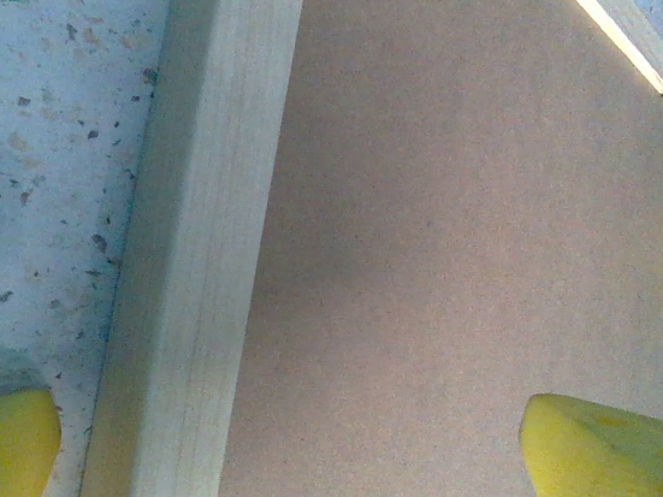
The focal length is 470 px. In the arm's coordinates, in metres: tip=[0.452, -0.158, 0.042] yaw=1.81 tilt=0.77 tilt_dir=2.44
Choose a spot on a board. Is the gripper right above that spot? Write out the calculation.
Board: pixel (437, 260)
Where the gripper would land: (211, 377)
Error right in the picture ~ 0.089 m
Error up in the picture ~ 0.026 m
Picture right, in the arm's axes = (cos(yaw), sin(yaw)) = (cos(1.81), sin(1.81)) = (-0.237, 0.972)
Picture up, in the arm's axes = (-sin(yaw), cos(yaw)) = (-0.972, -0.237)
Move = error right * picture right + error up * picture up = 0.089 * (-0.237, 0.972) + 0.026 * (-0.972, -0.237) = (-0.046, 0.080) m
New position = tip + move = (0.452, -0.158) + (-0.046, 0.080) = (0.406, -0.078) m
Distance to move = sqrt((-0.046)**2 + 0.080**2) = 0.092 m
Lined up (within 0.02 m)? 0.092 >= 0.02, so no
